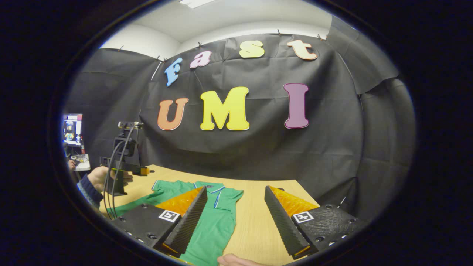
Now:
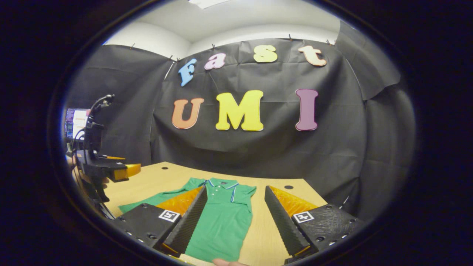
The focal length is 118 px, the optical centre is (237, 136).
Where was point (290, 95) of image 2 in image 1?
[278, 91]
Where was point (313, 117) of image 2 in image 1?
[303, 113]
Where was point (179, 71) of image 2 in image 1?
[165, 71]
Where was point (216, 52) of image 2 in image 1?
[202, 50]
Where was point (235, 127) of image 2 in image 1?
[220, 126]
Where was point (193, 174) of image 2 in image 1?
[179, 177]
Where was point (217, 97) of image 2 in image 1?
[201, 96]
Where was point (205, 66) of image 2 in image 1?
[191, 65]
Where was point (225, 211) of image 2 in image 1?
[208, 218]
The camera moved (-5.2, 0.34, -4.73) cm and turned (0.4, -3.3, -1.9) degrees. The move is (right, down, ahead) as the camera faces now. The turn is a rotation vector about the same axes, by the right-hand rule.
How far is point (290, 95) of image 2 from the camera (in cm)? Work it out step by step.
Same point in image 1: (278, 91)
Lens distortion: too large to triangulate
Estimated depth ≈ 67.6 cm
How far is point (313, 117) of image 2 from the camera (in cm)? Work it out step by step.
Same point in image 1: (303, 113)
Lens distortion: too large to triangulate
Estimated depth ≈ 62.1 cm
